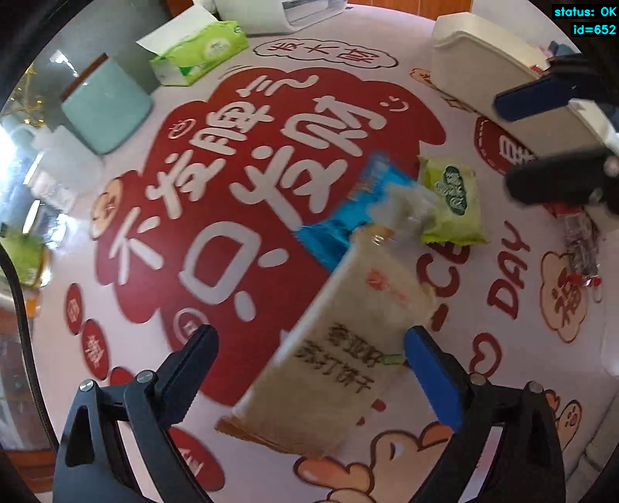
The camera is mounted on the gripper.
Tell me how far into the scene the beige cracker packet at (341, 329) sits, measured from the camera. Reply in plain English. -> 106 mm.
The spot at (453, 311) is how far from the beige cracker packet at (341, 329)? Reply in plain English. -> My estimate is 77 mm.
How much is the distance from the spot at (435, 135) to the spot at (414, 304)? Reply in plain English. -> Straight line: 153 mm.
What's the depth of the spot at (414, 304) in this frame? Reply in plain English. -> About 111 mm from the camera.
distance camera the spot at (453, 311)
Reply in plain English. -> That's 125 mm.
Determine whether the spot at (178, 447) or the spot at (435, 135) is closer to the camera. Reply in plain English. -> That's the spot at (178, 447).
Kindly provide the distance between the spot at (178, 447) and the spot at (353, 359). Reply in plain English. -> Best guess: 150 mm.
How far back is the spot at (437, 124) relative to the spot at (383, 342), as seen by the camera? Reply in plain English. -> About 60 mm further away.
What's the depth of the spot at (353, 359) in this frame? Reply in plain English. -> Roughly 106 mm.
